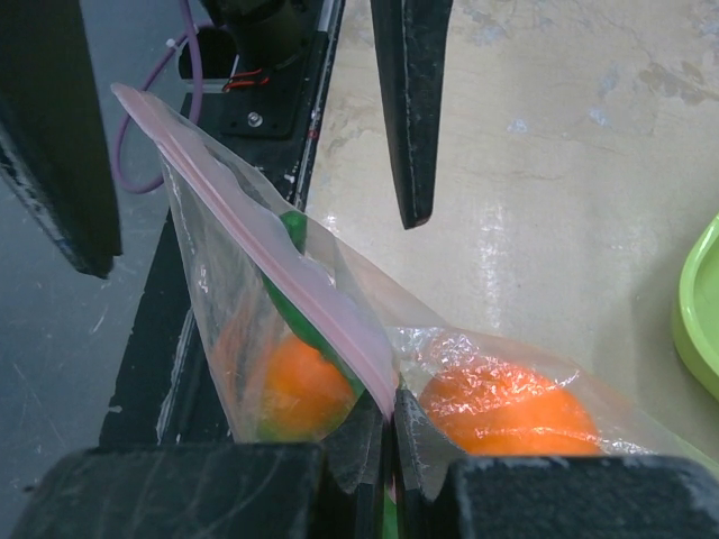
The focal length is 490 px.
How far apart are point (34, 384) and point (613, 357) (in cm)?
45.9

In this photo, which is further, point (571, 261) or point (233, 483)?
point (571, 261)

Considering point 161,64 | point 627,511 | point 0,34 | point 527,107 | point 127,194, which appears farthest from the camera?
point 161,64

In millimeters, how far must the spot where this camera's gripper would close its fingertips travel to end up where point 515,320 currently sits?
249

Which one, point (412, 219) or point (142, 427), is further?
point (142, 427)

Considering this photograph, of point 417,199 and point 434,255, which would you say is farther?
point 434,255

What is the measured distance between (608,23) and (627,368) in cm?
32.8

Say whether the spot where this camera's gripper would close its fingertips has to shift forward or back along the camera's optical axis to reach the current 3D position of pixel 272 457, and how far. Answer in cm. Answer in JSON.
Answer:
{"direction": "back", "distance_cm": 11.1}

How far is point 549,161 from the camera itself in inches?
16.07

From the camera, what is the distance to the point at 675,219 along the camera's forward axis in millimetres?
371

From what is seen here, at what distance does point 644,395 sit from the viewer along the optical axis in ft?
1.089

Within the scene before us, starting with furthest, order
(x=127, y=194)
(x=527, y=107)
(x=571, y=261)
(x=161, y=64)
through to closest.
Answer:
(x=161, y=64) → (x=127, y=194) → (x=527, y=107) → (x=571, y=261)

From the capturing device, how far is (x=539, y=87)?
0.435 m

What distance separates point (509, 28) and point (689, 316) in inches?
12.97

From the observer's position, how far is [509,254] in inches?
15.23

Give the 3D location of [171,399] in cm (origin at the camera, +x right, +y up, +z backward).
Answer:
(-14.6, -10.1, -38.9)

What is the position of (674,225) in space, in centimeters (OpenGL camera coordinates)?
(25.2, 3.6, -36.9)

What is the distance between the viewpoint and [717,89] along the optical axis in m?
0.402

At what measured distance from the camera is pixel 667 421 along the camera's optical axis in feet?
1.060

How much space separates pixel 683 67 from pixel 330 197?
1.108 ft

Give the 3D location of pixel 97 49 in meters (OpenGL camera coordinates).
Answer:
(-0.276, 0.232, -0.536)

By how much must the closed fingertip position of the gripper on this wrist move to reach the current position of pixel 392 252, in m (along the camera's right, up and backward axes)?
(0.019, 0.052, -0.261)

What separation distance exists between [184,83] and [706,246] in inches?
18.69

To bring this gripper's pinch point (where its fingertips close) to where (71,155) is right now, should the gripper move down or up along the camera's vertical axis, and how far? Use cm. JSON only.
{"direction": "up", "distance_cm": 6.1}

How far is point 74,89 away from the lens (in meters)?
0.108

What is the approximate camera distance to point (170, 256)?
17.07 inches

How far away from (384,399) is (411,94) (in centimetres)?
7.2
